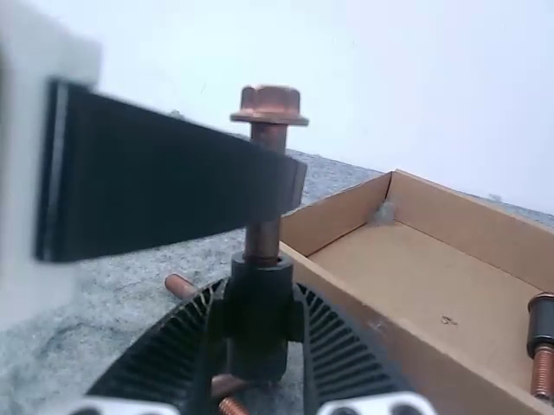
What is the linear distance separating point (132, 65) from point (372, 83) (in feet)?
1.137

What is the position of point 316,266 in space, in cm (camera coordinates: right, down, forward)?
(2.1, 2.9, 18.5)

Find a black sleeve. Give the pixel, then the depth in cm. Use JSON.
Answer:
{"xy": [257, 322], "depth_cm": 12.0}

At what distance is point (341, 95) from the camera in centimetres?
42.6

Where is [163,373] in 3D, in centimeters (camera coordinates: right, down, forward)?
(-2.4, 3.8, 8.8)

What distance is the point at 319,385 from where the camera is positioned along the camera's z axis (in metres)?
0.086

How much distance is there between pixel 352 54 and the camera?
1.329 feet

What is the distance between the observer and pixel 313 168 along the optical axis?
419 millimetres

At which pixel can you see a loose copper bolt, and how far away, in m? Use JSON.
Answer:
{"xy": [180, 285], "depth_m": 0.214}

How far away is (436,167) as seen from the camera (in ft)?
1.336

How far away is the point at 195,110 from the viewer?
1.750ft

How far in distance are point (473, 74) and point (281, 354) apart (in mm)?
341

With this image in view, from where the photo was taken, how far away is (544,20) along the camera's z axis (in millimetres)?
321

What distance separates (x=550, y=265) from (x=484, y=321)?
0.060 meters

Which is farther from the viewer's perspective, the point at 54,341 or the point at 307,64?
the point at 307,64

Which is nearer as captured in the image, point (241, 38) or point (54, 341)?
point (54, 341)

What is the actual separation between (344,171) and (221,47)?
0.707 ft

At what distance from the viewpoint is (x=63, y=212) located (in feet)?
0.187

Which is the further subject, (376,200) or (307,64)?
(307,64)
